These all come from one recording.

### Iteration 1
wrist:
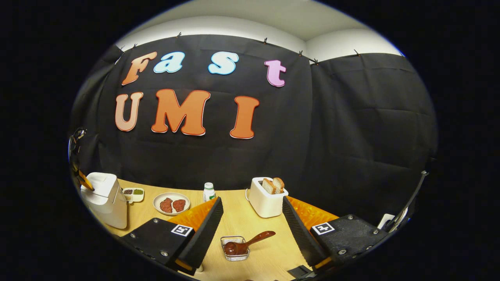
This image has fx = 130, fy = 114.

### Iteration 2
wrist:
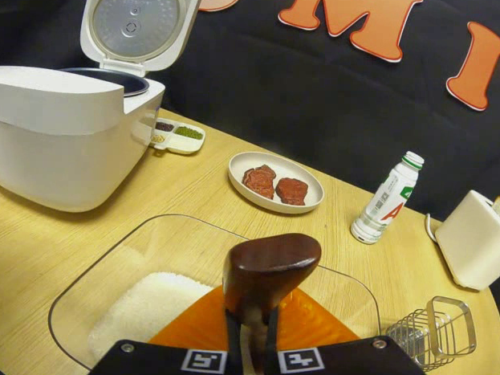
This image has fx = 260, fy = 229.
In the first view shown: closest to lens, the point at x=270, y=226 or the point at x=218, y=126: the point at x=270, y=226
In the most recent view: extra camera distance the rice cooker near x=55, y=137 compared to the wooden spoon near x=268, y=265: 0.106 metres
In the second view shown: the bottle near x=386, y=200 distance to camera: 0.373 metres
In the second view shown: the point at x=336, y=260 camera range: 0.356 metres
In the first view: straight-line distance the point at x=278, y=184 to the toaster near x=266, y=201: 0.093 metres
